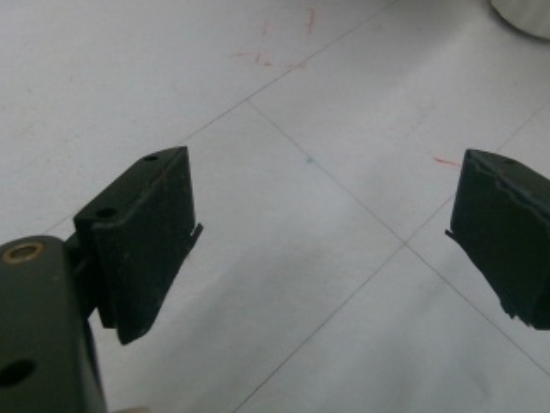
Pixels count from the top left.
<question>Roughly how far is the point at (349, 167) from the point at (349, 124) in the actual scene?</question>
<answer>2.4 centimeters</answer>
<question>depth of the point at (112, 36)</question>
<answer>18.5 centimeters</answer>
<question>Please report how much more distance separates the camera from the point at (349, 167) than from the point at (157, 381).</question>
<answer>4.1 centimeters</answer>
